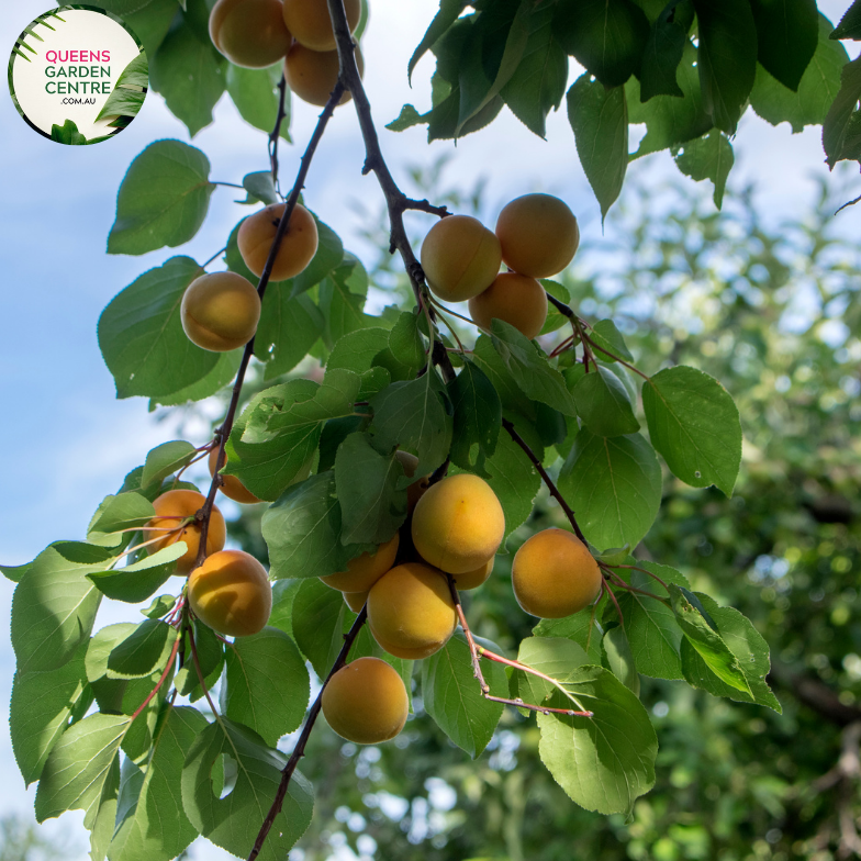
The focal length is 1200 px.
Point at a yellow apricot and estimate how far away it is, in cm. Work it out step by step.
Pixel: (458, 524)
Edges: (443, 570), (474, 476)
Size in pixels = √((474 - 443)² + (570 - 476)²) = 99 px
Real size ≈ 4.2 cm
Depth = focal length × real size / size in pixels = 1200 × 4.2 / 99 = 50.9 cm
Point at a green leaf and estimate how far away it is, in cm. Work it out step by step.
Pixel: (44, 712)
Edges: (24, 783), (81, 644)
Size in pixels = √((81 - 24)² + (783 - 644)²) = 150 px
Real size ≈ 7.4 cm
Depth = focal length × real size / size in pixels = 1200 × 7.4 / 150 = 59.2 cm
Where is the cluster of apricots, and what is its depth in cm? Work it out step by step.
Pixel: (511, 244)
Edges: (429, 287), (579, 232)
Size in pixels = √((579 - 429)² + (287 - 232)²) = 160 px
Real size ≈ 8.0 cm
Depth = focal length × real size / size in pixels = 1200 × 8.0 / 160 = 60.0 cm
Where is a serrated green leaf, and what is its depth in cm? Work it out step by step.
Pixel: (694, 426)
Edges: (664, 370), (729, 494)
Size in pixels = √((729 - 664)² + (494 - 370)²) = 140 px
Real size ≈ 7.4 cm
Depth = focal length × real size / size in pixels = 1200 × 7.4 / 140 = 63.4 cm
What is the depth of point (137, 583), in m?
0.552
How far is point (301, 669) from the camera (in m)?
0.603
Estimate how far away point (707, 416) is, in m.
0.626
